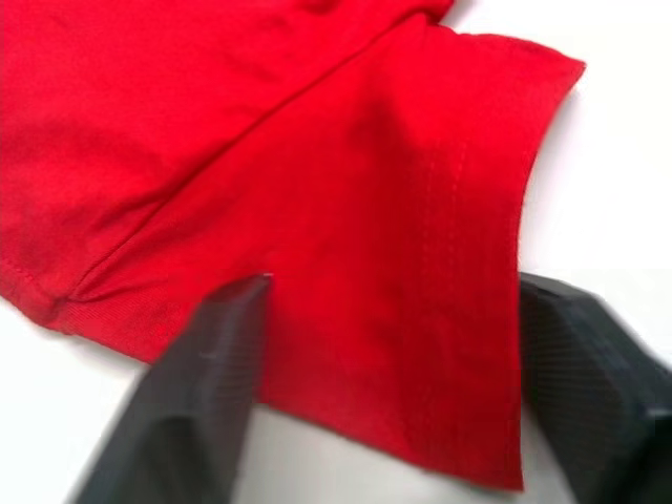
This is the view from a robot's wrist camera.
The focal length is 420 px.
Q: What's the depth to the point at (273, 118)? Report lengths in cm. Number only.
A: 10.6
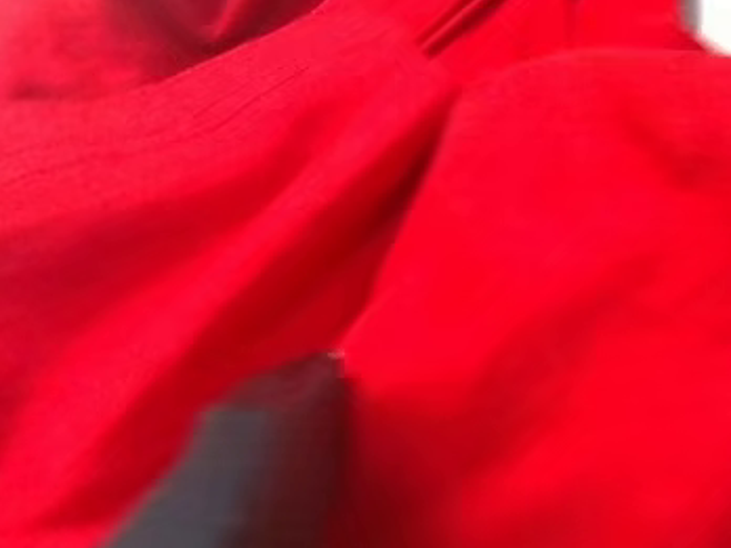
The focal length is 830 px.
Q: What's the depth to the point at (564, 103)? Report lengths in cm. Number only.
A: 10.2
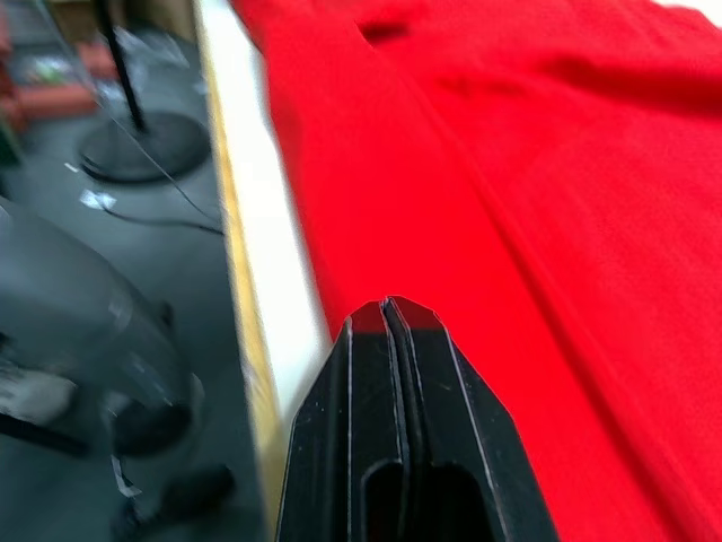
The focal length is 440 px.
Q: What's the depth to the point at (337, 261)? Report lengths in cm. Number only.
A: 12.9
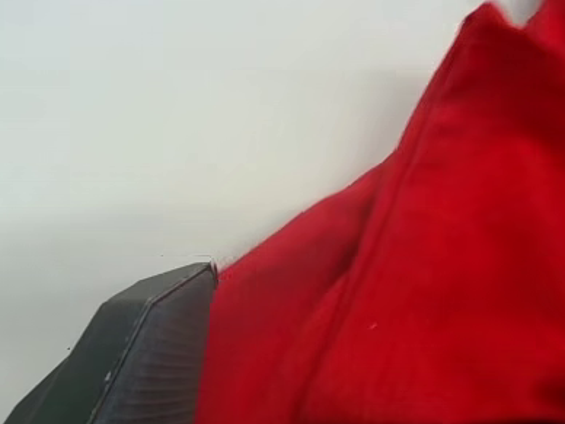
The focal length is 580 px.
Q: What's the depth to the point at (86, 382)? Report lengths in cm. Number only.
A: 6.4
